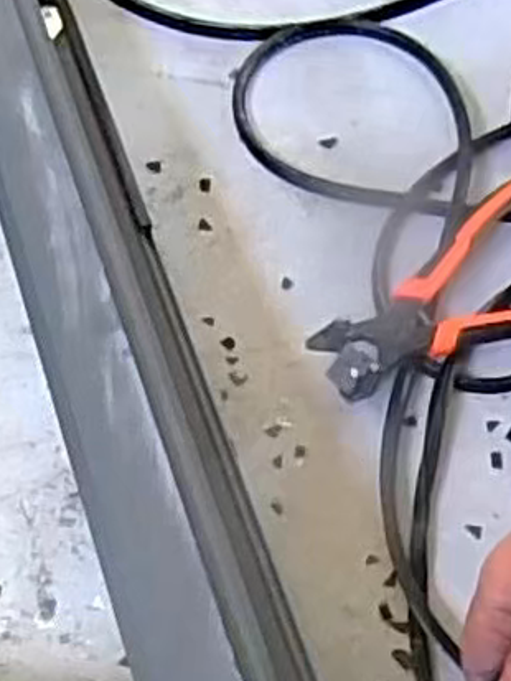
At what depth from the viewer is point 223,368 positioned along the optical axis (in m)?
0.601

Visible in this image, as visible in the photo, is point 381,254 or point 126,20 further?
point 126,20

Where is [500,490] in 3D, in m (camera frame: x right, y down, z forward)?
(0.130, 0.079, 0.565)

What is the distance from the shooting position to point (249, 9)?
698 millimetres

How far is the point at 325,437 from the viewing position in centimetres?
58.0

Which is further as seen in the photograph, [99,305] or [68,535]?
[68,535]

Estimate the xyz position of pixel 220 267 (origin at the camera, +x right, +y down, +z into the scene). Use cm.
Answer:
(-2.0, -4.0, 62.9)

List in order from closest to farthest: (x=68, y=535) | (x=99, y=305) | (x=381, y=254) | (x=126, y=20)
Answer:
(x=99, y=305)
(x=68, y=535)
(x=381, y=254)
(x=126, y=20)

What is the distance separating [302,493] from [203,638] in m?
0.171

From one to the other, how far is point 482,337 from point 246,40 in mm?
248

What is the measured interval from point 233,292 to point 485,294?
0.142m

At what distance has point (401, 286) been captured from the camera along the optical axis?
587mm

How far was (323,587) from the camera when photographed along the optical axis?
1.799ft

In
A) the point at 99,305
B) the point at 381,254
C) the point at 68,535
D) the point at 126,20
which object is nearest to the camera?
the point at 99,305

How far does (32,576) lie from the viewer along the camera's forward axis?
0.556 m

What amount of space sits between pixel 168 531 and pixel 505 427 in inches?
8.91

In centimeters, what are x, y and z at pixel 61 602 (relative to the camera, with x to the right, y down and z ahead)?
(-10.0, 13.5, 54.9)

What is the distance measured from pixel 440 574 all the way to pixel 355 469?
0.072m

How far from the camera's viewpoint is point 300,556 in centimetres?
55.6

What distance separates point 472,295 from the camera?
612 mm

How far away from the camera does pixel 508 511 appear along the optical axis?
0.561 m

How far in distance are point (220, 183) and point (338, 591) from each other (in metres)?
0.252
